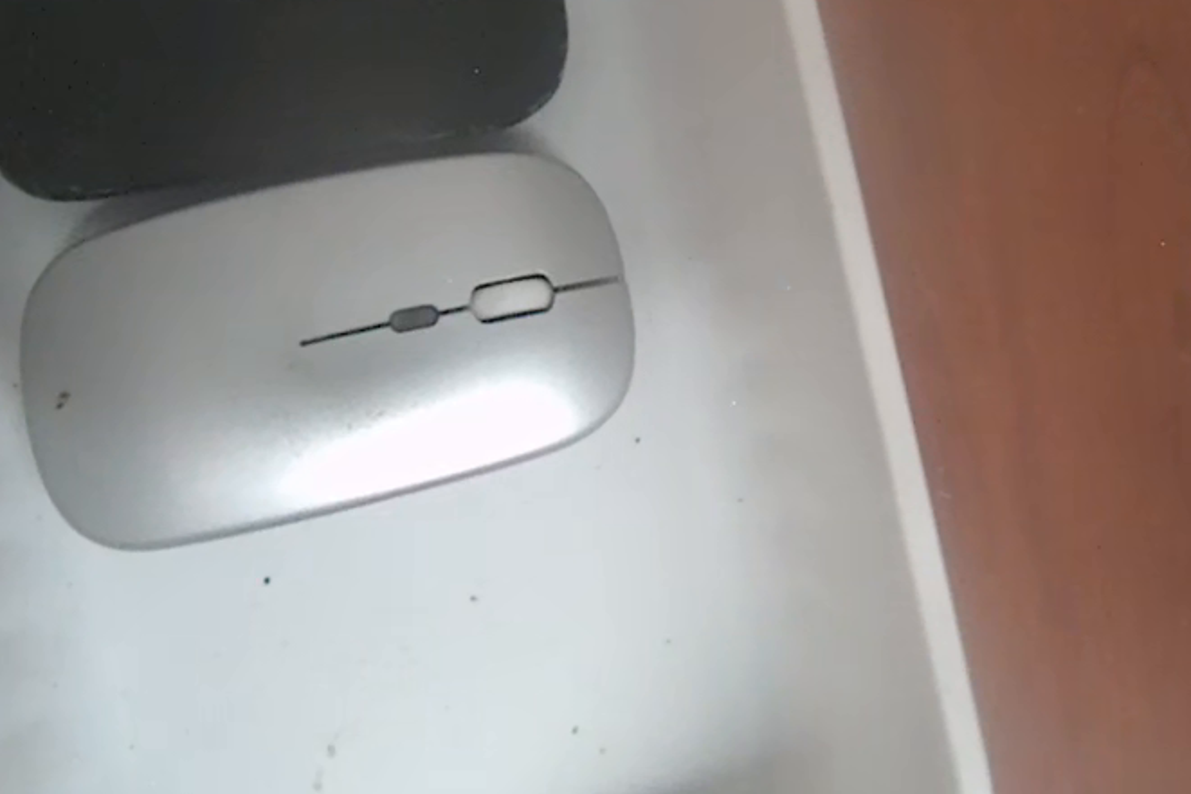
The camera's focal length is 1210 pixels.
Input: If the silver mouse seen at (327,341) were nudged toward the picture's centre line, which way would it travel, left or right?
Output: Right
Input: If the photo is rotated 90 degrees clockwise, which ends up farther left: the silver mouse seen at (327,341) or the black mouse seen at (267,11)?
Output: The silver mouse
